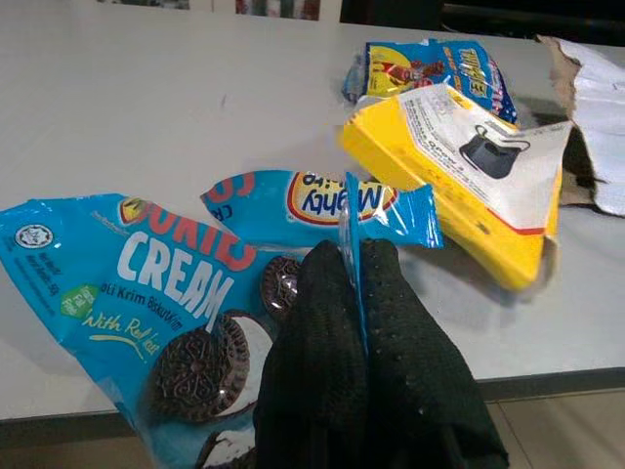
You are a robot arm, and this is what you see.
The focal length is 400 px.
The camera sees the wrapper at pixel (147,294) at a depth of 14.7 cm.
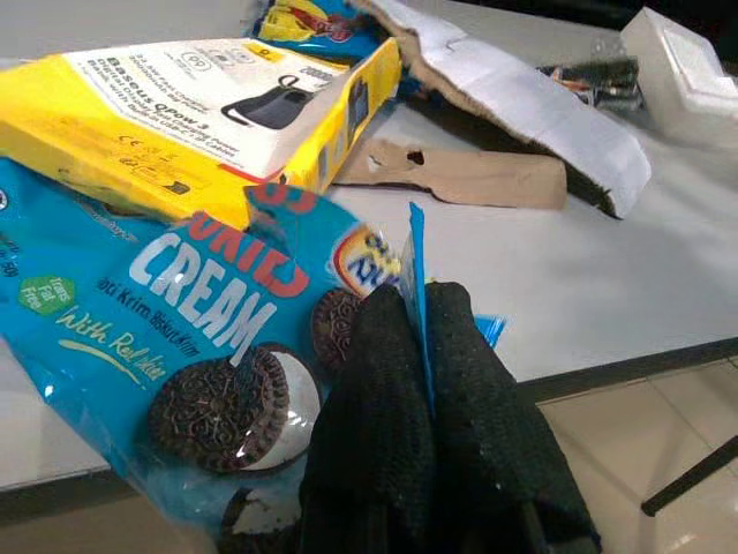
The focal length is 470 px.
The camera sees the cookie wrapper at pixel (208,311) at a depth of 12.3 cm.
